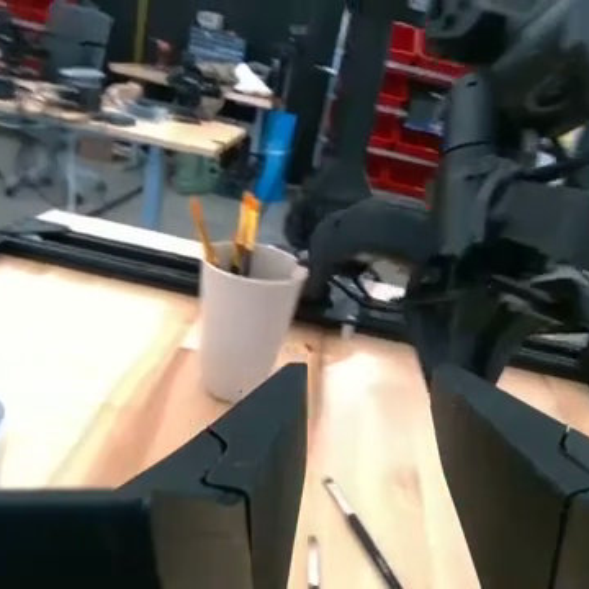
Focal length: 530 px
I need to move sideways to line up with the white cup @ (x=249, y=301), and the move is 3 inches left.
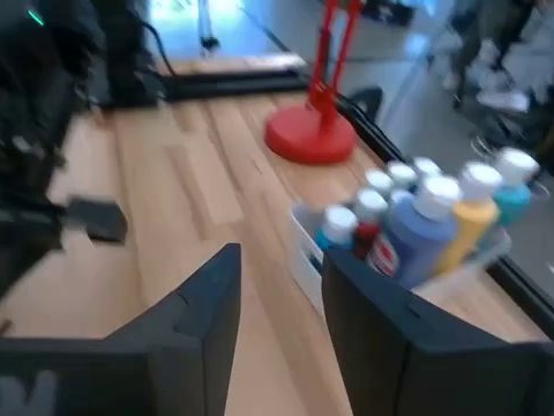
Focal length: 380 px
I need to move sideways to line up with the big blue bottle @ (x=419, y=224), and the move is 5 inches right.
